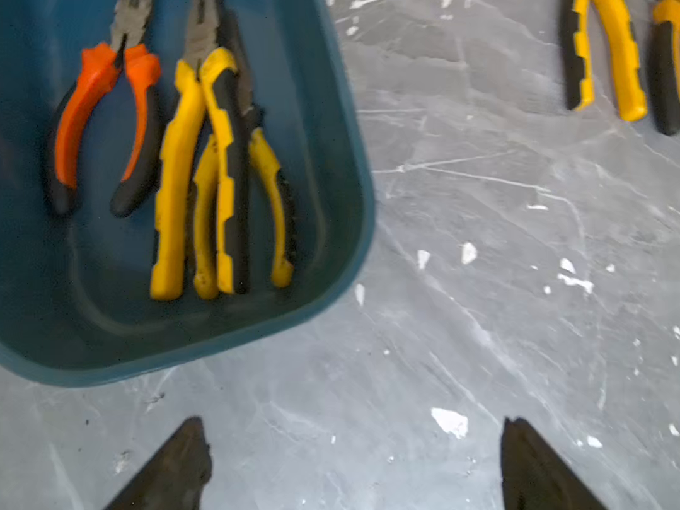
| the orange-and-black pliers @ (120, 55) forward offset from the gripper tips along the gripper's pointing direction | 7 in |
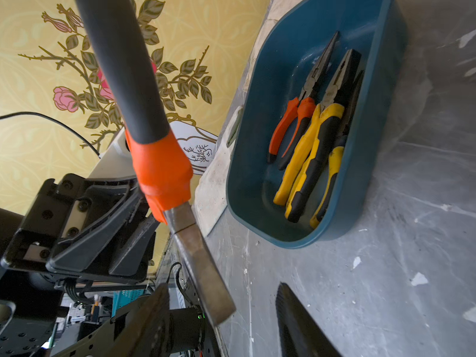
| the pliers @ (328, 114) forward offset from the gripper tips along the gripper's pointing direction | 6 in |
